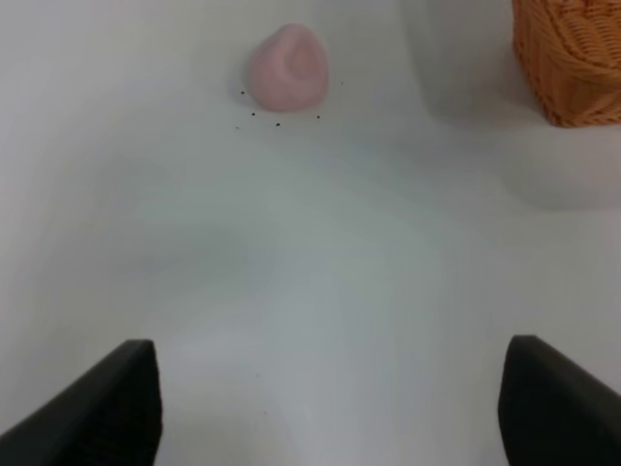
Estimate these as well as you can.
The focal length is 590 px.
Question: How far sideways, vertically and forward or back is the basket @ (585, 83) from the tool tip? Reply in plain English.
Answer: 18.5 centimetres to the right, 1.2 centimetres up and 31.7 centimetres forward to get there.

